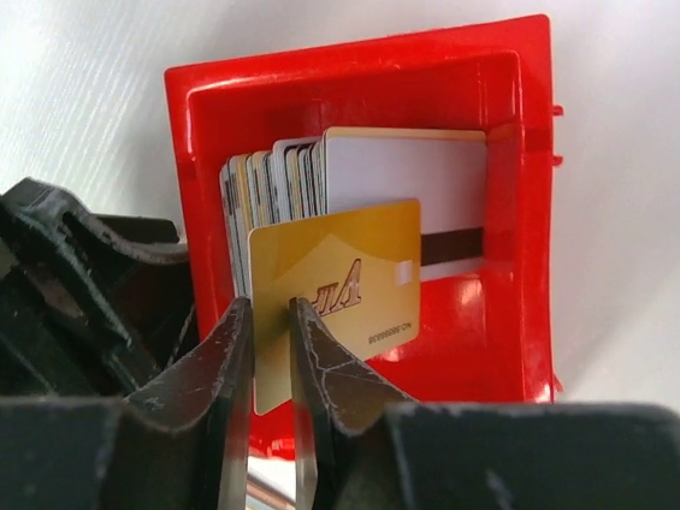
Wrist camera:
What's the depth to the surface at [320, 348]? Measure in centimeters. 10.2 centimeters.
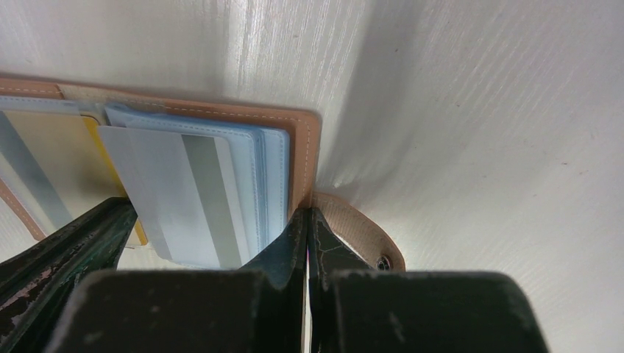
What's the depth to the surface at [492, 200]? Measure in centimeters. 14.1 centimeters.
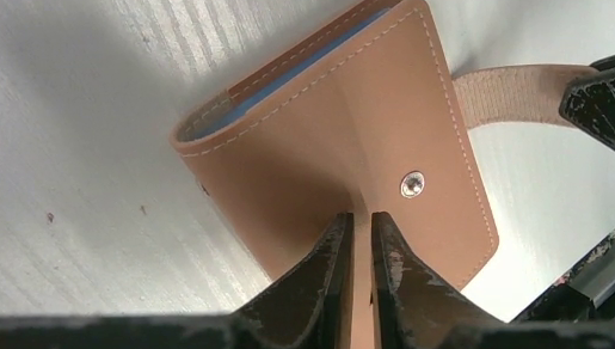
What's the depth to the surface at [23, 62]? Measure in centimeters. 11.3 centimeters.
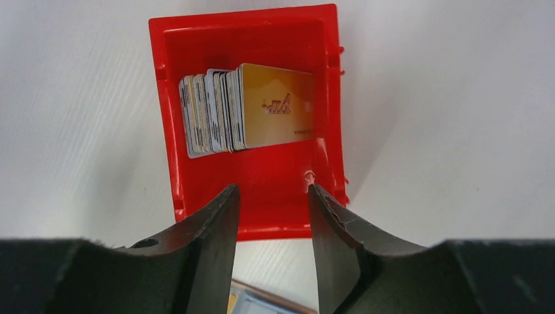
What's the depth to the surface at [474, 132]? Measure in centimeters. 26.4 centimeters.
